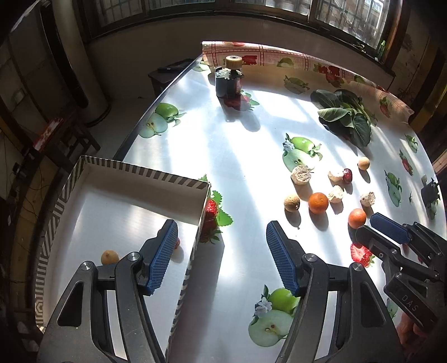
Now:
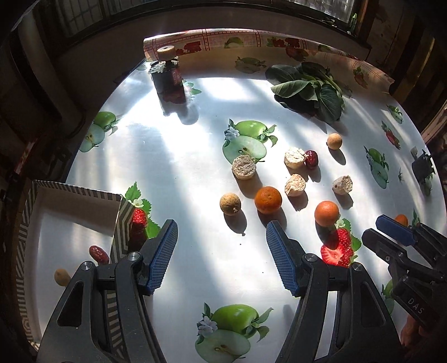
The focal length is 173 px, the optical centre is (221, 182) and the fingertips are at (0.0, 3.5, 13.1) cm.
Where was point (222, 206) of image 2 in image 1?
[288, 203]
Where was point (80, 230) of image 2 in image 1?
[141, 213]
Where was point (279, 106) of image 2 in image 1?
[322, 128]
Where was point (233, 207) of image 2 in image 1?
[296, 205]
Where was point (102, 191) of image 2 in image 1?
[184, 176]
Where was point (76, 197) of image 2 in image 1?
[136, 179]
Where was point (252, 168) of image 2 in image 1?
[308, 177]
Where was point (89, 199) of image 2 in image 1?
[156, 183]
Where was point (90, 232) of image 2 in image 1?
[154, 215]
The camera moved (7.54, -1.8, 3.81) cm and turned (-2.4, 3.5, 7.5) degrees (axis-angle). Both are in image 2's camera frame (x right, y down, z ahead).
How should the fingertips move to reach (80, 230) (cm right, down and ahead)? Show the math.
Same point in image 1: (141, 213)
Lens distortion: too large to triangulate
Depth ~ 17.0 cm
Right of the camera ~ -19.2 cm
Down from the camera ~ 6.6 cm
Offset = (right, down, depth) - fingertips = (-19.2, 6.6, 17.0) - (0.0, 3.5, 13.1) = (-19.2, 3.1, 3.9) cm
If I closed now, would that point be between the fingertips? no
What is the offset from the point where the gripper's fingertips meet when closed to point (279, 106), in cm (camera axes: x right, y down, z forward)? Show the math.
Same point in image 1: (322, 128)
Lens distortion: too large to triangulate
Depth ~ 27.8 cm
Right of the camera ~ 10.5 cm
Down from the camera ~ -13.8 cm
Offset = (right, down, depth) - fingertips = (10.5, -13.8, 27.8) - (0.0, 3.5, 13.1) = (10.5, -17.3, 14.7) cm
If I closed now, would that point be between the fingertips? no
